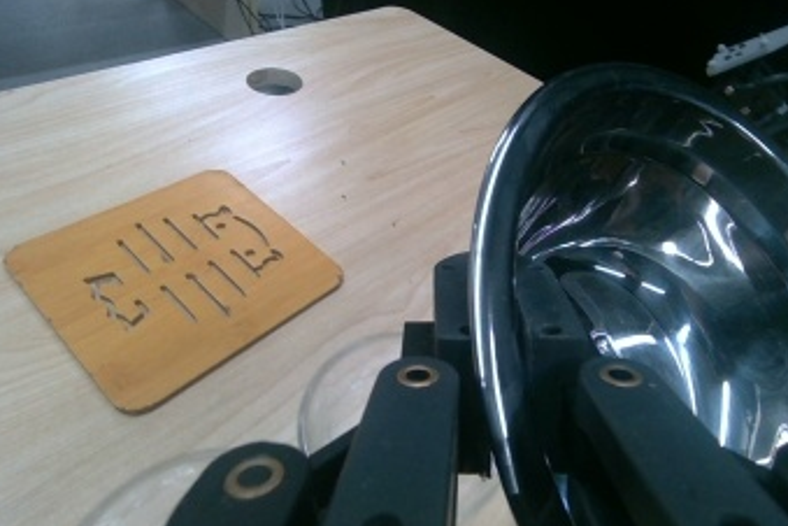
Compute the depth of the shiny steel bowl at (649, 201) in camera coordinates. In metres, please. Around 0.183m.
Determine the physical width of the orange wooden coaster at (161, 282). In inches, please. I'd say 5.5in.
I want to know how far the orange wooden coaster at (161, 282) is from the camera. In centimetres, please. The camera is 28.8cm from the orange wooden coaster at (161, 282).
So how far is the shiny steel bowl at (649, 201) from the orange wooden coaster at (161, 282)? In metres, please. Somewhere around 0.260m.
